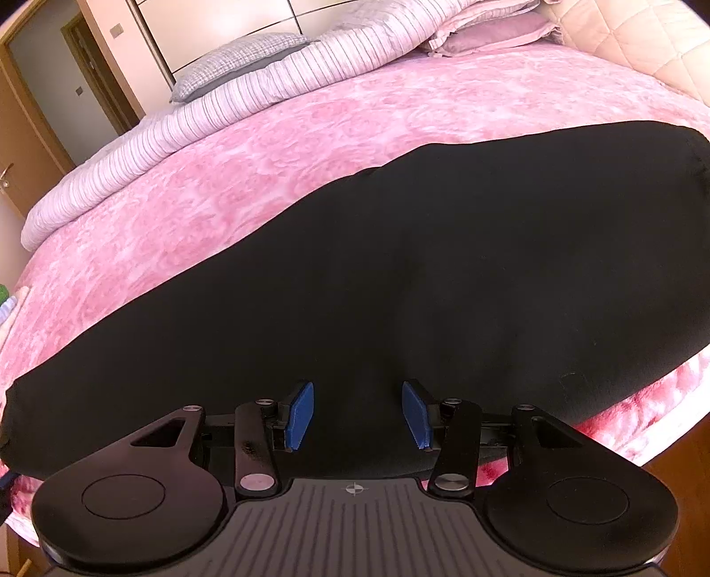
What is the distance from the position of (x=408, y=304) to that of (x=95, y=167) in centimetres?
116.3

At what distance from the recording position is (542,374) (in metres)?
0.143

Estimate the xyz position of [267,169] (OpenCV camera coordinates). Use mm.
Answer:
(-132, -213, 463)

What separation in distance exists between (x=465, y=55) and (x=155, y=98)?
216.9 cm

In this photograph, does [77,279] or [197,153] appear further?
[197,153]

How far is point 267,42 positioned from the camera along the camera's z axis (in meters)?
0.693

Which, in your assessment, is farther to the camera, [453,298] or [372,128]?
[372,128]

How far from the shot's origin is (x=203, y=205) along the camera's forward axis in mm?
450

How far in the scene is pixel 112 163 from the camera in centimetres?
75.1

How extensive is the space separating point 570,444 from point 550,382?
85 millimetres

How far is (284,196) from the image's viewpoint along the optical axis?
385mm

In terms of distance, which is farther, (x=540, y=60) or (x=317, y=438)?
(x=540, y=60)

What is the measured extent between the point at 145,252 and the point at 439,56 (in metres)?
0.811

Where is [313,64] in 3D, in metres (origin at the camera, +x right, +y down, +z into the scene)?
(-0.097, -0.591, 0.638)

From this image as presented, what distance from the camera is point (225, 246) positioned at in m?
0.353

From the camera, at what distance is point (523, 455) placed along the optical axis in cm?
6.3

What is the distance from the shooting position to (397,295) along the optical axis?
194mm

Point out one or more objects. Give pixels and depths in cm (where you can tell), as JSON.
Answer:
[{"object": "striped duvet", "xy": [213, 107], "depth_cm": 68.4}, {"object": "long black garment", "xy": [400, 275]}, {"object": "pink floral blanket", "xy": [311, 147], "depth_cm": 46.8}]
